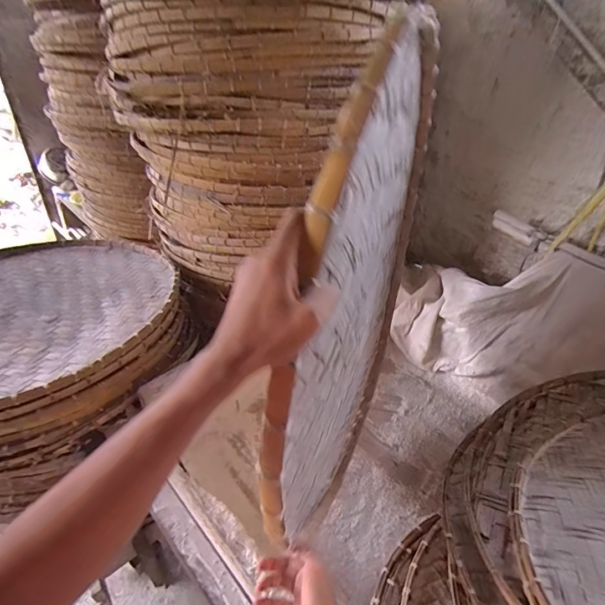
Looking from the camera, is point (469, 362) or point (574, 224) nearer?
point (574, 224)

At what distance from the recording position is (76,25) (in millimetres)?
1290

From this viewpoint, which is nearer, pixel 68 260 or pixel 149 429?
pixel 149 429

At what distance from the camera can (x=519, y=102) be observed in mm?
1041

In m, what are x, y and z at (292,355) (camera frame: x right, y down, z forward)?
(-0.007, 0.040, 0.295)

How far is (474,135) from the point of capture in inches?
45.41

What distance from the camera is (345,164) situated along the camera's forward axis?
31.6cm

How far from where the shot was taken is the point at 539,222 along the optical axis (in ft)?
3.621

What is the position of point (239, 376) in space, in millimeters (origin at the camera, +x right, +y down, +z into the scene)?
(-44, 53, 281)

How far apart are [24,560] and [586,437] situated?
0.773 meters

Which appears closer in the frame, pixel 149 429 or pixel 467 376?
pixel 149 429

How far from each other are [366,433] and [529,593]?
19.32 inches

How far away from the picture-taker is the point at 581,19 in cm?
90.3

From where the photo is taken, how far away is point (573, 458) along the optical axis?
2.006 ft

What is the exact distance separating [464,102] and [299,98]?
0.572 metres

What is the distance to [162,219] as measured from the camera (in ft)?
3.818

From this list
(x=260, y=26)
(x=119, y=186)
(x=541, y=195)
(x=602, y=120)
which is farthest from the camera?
(x=119, y=186)

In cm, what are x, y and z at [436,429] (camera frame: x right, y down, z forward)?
(33.4, 31.6, 96.0)

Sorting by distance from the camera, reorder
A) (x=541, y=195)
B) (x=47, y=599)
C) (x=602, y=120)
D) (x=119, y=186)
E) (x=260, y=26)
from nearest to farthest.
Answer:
(x=47, y=599) → (x=260, y=26) → (x=602, y=120) → (x=541, y=195) → (x=119, y=186)

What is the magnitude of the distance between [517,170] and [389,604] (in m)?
1.099

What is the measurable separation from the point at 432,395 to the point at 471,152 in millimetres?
732

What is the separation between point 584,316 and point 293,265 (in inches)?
37.55

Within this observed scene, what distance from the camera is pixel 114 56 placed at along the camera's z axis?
0.930 m
